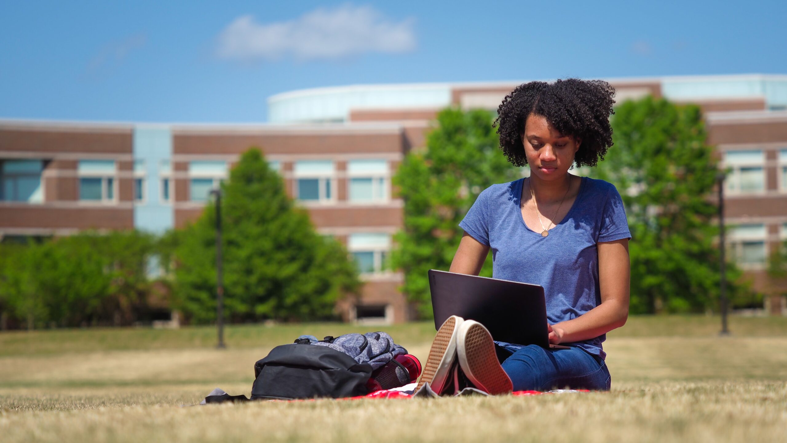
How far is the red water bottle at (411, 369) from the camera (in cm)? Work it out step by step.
Edges: (398, 355), (416, 380)
Real span ≈ 18.2 cm
Span in the image = √((416 - 398)² + (380 - 355)²) = 31 px
Focal length ≈ 770 px
Depth = focal length · real span / span in the image = 770 · 18.2 / 31 = 452.1 cm
